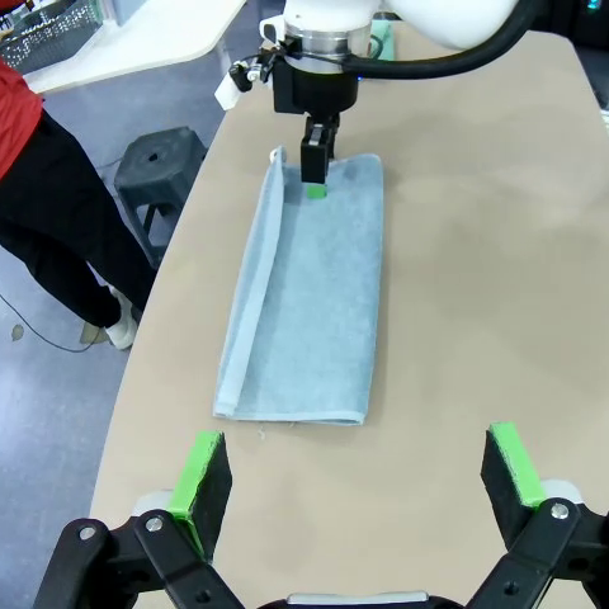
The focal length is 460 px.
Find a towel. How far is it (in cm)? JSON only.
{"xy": [297, 362], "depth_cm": 46.4}
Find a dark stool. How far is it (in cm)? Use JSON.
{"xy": [159, 168], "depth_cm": 132.2}
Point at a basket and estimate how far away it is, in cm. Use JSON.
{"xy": [48, 34], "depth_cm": 85.1}
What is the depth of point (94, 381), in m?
1.468
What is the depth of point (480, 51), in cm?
33.7
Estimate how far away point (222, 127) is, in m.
0.660
